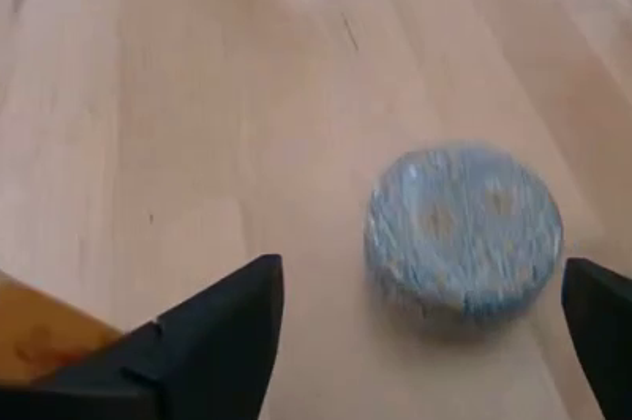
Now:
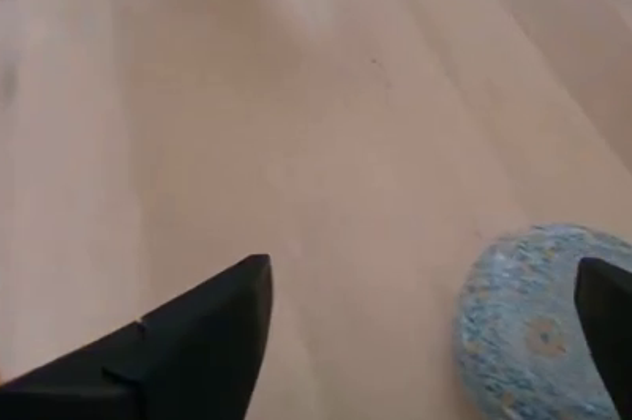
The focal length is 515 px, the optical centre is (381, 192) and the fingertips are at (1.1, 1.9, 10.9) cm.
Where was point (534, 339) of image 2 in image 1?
[425, 221]
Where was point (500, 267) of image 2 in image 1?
[410, 171]
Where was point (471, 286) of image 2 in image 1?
[383, 181]
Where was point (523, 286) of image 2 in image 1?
[426, 183]
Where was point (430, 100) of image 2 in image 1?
[389, 60]
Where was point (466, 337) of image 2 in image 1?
[373, 221]
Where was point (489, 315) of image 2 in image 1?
[392, 202]
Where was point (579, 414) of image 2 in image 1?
[449, 276]
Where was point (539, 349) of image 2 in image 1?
[428, 229]
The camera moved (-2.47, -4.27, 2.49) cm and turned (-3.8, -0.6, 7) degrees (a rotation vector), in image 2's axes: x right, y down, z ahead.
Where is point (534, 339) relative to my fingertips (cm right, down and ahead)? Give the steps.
Same point in image 1: (425, 221)
Lens distortion: small
With the camera's turn undone = (425, 221) rotated by (3.8, 0.6, -7) degrees = (431, 181)
Disparity in y = 181 - 339 = -158 px
Pixels from centre = 181 - 192 = -11 px
Depth = (focal length * move down - pixels from centre * move ahead) / disparity = (515 * (-4.27) - (-11) * 2.49) / (-158) = (-2199.05 - (-27.39)) / (-158) = -2171.66 / (-158) = 13.7 cm
Right of the camera = (x - centre x) * depth / focal length = (534 - 381) * 13.7 / 515 = 4.1 cm
Down from the camera = (y - centre y) * depth / focal length = (339 - 192) * 13.7 / 515 = 3.9 cm
From the fingertips = (right, down, depth) - fingertips = (4.1, 3.9, 13.7) - (1.1, 1.9, 10.9) = (3.0, 2.0, 2.8) cm
Between the fingers? no
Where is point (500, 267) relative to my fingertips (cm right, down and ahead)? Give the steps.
Same point in image 1: (410, 171)
Lens distortion: small
With the camera's turn undone = (410, 171) rotated by (3.8, 0.6, -7) degrees = (411, 133)
Disparity in y = 133 - 267 = -134 px
Pixels from centre = 133 - 192 = -59 px
Depth = (focal length * move down - pixels from centre * move ahead) / disparity = (515 * (-4.27) - (-59) * 2.49) / (-134) = (-2199.05 - (-146.91)) / (-134) = -2052.14 / (-134) = 15.3 cm
Right of the camera = (x - centre x) * depth / focal length = (500 - 381) * 15.3 / 515 = 3.5 cm
Down from the camera = (y - centre y) * depth / focal length = (267 - 192) * 15.3 / 515 = 2.2 cm
From the fingertips = (right, down, depth) - fingertips = (3.5, 2.2, 15.3) - (1.1, 1.9, 10.9) = (2.4, 0.3, 4.4) cm
Between the fingers? no
